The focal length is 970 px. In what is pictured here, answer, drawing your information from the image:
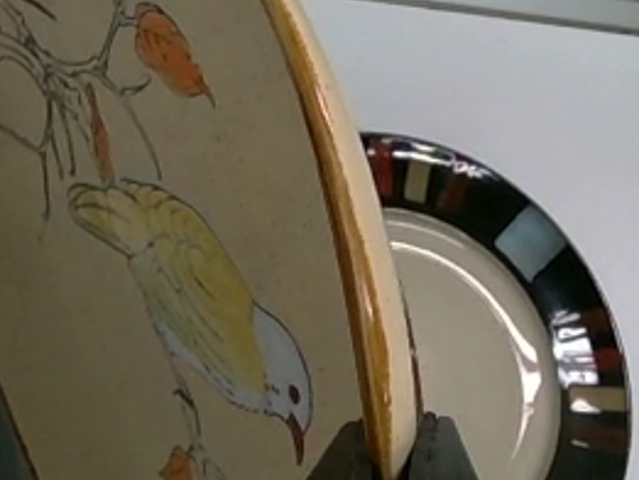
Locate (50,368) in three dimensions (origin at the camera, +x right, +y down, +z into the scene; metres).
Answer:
(-0.068, 0.033, 0.255)

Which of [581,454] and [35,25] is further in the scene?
[581,454]

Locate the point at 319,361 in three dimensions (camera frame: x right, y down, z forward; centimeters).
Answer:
(0.0, 2.0, 16.1)

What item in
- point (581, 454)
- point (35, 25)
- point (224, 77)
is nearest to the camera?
point (224, 77)

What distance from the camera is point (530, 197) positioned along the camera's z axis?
0.505 metres

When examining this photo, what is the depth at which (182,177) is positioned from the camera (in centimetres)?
18.6

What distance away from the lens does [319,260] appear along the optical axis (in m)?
0.154

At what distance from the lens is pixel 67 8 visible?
0.200 m

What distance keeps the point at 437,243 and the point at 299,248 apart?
1.003 ft

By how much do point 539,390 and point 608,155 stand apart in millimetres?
163

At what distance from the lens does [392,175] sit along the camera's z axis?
454 millimetres

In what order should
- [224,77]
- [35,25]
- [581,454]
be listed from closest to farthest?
[224,77], [35,25], [581,454]

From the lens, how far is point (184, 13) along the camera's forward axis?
16.8cm

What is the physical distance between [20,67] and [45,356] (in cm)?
7.4

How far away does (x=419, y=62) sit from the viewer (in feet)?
1.686

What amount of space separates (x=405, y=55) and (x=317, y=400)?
37.2 cm

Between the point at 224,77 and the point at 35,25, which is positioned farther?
the point at 35,25

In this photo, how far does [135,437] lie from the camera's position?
23.2cm

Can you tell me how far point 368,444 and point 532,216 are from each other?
14.09 inches

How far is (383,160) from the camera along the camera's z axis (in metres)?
0.451

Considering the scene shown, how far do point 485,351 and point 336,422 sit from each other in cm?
29.8

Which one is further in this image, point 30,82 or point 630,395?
point 630,395

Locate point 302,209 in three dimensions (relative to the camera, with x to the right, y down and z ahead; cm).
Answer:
(-0.2, -0.5, 15.5)
